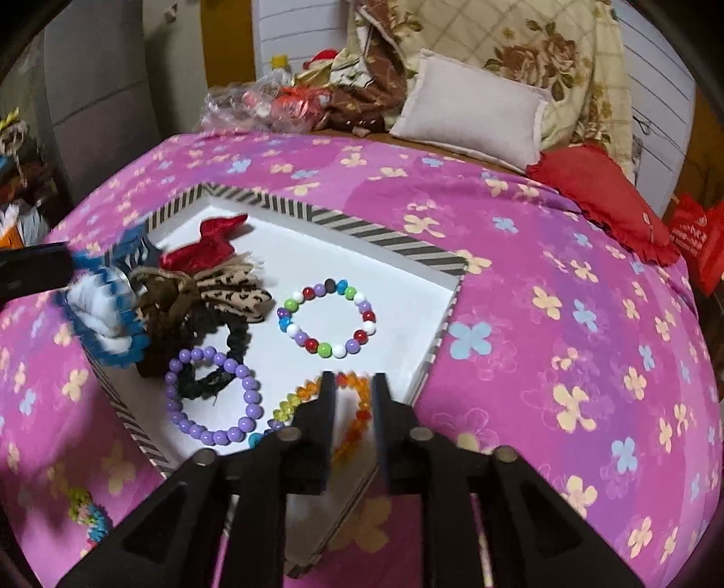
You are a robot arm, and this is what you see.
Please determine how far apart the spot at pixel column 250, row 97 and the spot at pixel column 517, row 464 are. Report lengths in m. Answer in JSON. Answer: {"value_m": 1.051}
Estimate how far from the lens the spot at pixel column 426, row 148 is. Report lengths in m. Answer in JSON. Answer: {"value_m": 0.606}
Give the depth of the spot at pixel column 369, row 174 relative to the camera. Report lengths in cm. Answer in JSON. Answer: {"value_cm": 36.7}
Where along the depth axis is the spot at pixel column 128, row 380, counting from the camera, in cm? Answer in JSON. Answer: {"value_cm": 16.3}
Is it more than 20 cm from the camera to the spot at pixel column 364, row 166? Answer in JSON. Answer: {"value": true}
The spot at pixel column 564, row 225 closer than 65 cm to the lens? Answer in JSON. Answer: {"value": true}
